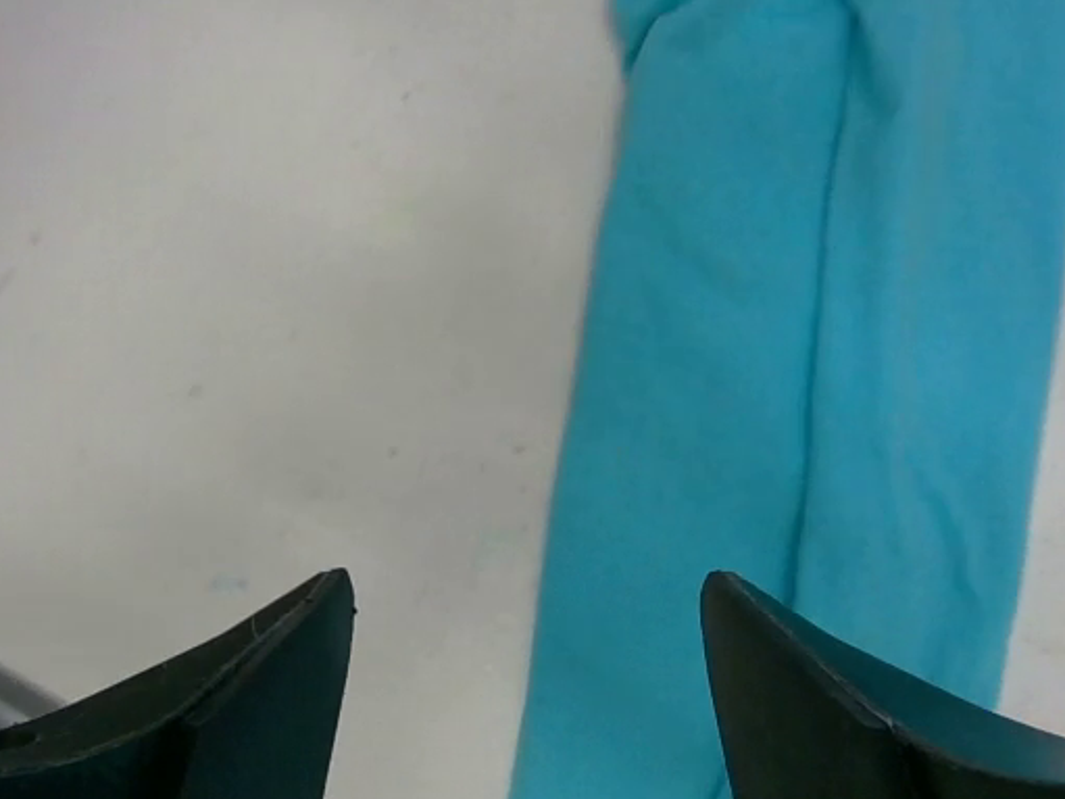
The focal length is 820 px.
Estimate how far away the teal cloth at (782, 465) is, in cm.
30.4
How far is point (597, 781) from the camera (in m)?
0.322
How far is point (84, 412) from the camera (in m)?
0.339
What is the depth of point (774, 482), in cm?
30.6
